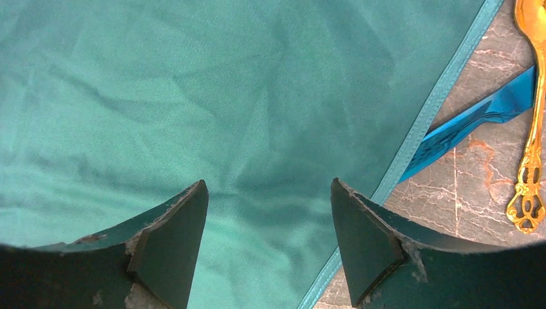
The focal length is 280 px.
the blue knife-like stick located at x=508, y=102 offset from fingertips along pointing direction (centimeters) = 4
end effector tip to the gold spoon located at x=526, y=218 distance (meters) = 0.16
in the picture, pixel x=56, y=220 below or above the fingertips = below
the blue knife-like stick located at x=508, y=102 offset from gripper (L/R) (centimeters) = right by 14
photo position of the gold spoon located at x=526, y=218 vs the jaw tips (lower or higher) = lower
